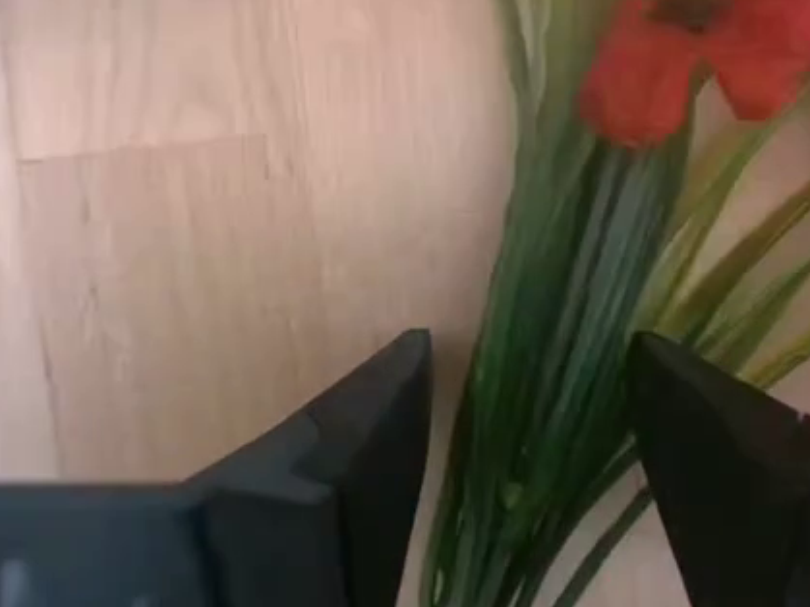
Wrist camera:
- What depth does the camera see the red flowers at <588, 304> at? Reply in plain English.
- The z-distance from the camera to the red flowers at <588, 304> is 4 in.
